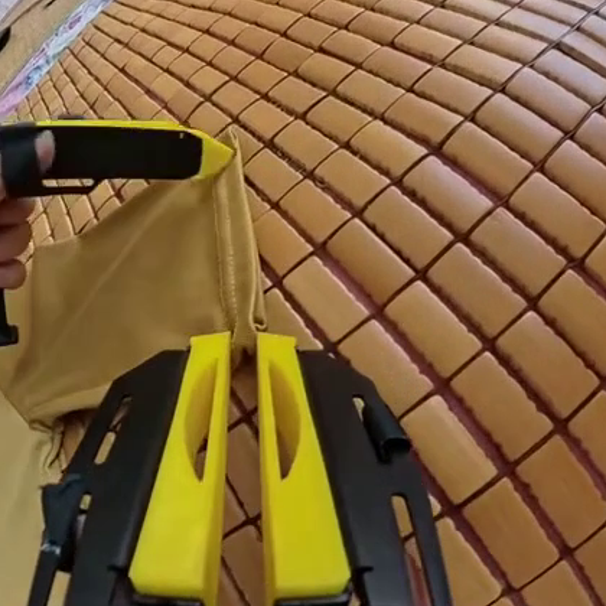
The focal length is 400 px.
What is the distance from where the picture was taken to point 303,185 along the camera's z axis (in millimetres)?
284

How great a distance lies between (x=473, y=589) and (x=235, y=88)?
1.378 feet

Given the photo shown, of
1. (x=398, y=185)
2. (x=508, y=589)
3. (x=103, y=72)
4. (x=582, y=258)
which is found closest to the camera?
(x=508, y=589)

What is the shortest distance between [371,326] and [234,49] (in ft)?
1.088

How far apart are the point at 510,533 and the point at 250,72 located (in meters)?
0.407

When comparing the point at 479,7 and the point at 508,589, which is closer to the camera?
the point at 508,589

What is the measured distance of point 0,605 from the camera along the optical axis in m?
0.255

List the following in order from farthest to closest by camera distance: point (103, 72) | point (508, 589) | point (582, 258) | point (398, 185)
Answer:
point (103, 72) > point (398, 185) > point (582, 258) > point (508, 589)

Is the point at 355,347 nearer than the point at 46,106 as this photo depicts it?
Yes

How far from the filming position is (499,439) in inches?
7.43

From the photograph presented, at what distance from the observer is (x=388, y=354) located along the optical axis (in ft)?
0.742

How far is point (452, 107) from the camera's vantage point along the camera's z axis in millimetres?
263

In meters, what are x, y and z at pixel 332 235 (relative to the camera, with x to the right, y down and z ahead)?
(0.020, -0.044, 0.264)

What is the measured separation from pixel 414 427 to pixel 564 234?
140mm

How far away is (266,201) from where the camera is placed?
0.288 m

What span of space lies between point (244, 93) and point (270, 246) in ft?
0.568

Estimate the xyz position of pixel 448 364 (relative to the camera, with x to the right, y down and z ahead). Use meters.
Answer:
(0.079, 0.032, 0.213)

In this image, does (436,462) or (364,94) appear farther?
(364,94)

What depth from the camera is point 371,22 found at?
1.052ft

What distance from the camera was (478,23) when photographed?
0.280m

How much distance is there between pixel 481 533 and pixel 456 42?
1.108ft

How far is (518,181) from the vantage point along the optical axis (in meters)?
0.230

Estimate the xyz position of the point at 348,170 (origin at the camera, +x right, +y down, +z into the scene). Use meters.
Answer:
(0.033, -0.091, 0.276)
